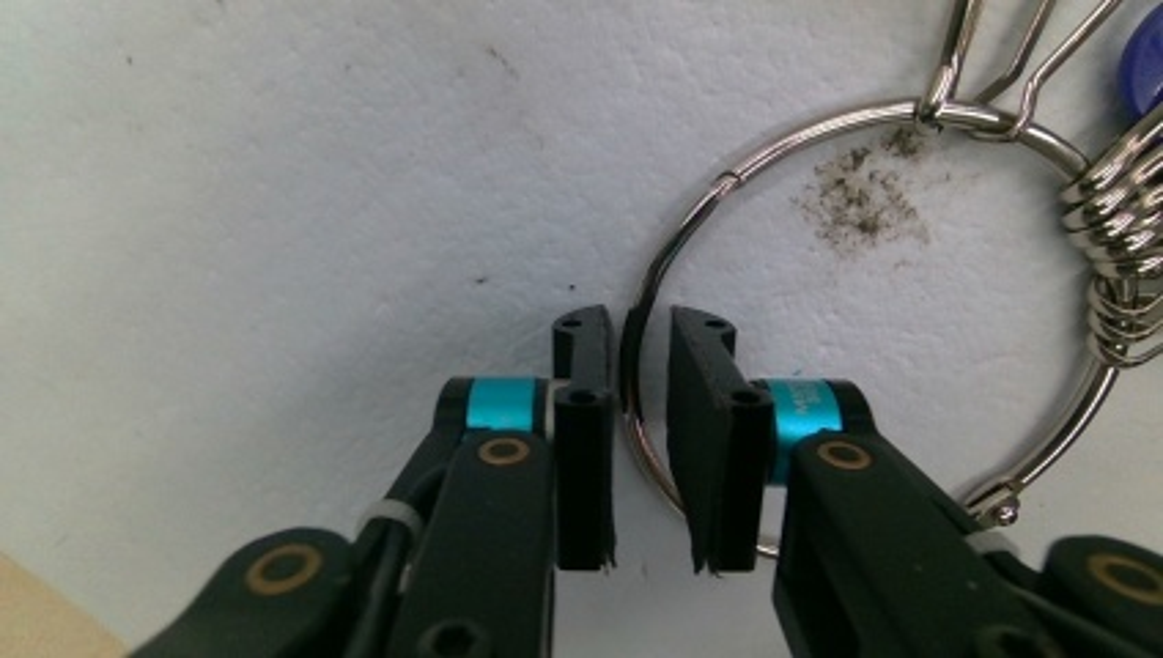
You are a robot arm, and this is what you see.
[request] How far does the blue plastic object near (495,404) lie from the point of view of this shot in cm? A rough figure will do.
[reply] Estimated at 9 centimetres.
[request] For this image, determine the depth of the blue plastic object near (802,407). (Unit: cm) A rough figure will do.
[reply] Somewhere near 9 centimetres.
